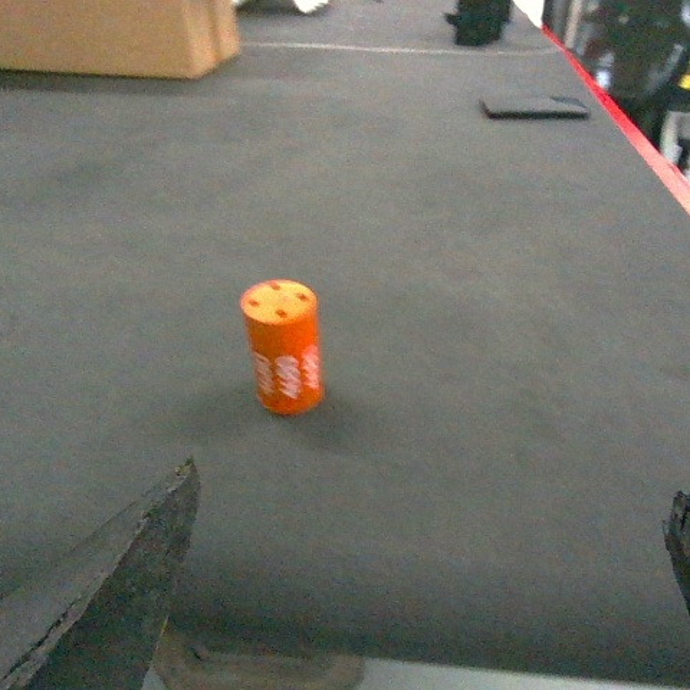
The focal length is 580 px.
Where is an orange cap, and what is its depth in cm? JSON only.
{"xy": [279, 308], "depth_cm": 35.7}
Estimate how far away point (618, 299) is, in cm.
51.9
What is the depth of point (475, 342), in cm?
46.5
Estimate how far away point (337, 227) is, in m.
0.627
